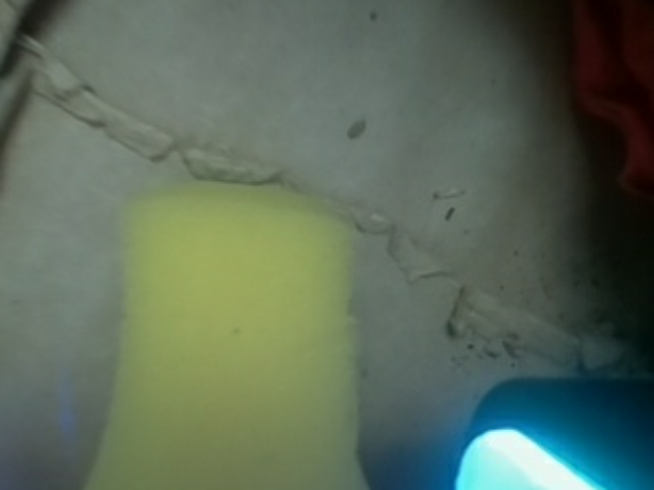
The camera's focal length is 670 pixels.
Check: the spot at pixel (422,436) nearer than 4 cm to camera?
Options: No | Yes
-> No
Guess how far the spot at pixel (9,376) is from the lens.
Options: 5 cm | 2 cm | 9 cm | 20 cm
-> 9 cm
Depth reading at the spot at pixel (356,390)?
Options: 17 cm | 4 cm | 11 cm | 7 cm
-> 11 cm
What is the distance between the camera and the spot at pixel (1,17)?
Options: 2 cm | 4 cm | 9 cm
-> 9 cm
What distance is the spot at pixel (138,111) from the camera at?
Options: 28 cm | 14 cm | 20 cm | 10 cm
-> 10 cm
